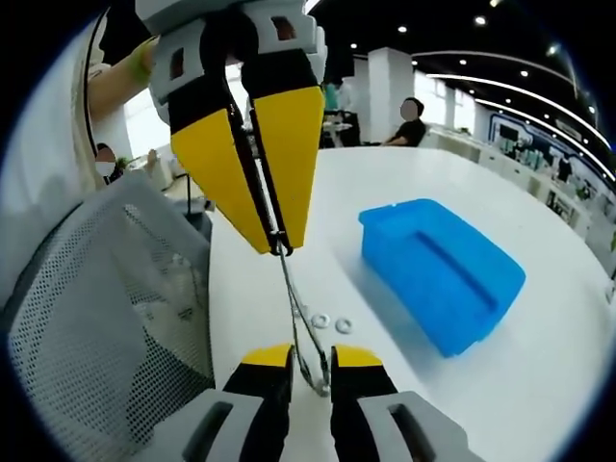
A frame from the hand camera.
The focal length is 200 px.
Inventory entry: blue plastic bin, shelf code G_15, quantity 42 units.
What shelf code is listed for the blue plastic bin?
The listed shelf code is G_15.
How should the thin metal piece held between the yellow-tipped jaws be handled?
Grip it gently so it doesn't bend or slip.
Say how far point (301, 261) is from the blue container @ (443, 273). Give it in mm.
About 165 mm.
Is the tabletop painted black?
No, it's white.
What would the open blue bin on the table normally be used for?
It is normally used for holding or sorting small items.
